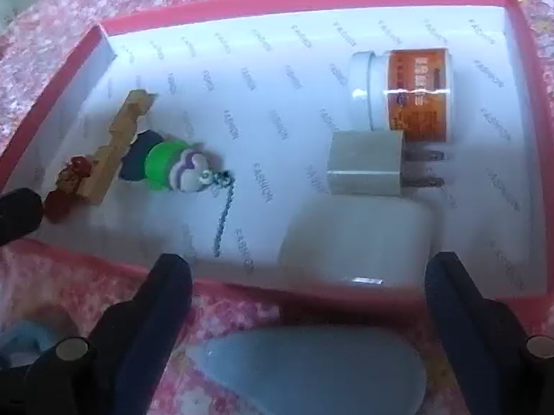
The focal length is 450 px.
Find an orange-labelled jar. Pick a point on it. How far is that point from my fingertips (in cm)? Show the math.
Where the fingertips would meet: at (314, 268), depth: about 12.9 cm
Orange-labelled jar: at (408, 94), depth: about 17.0 cm
Ahead = object depth - fingertip depth = 17.0 - 12.9 = 4.1 cm
Right of the fingertips: about 3.7 cm
Down from the fingertips: about -5.6 cm
Straight-line distance = sqrt(ahead^2 + right^2 + down^2) = sqrt(4.1^2 + 3.7^2 + (-5.6)^2) = 7.9 cm
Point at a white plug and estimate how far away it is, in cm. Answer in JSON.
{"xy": [368, 166], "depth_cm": 16.6}
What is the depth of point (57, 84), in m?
0.261
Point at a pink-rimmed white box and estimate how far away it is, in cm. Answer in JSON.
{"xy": [310, 0], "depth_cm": 25.5}
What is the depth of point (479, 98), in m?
0.206
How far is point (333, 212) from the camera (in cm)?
16.4
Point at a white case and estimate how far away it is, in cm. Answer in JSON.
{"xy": [357, 242], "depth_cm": 15.5}
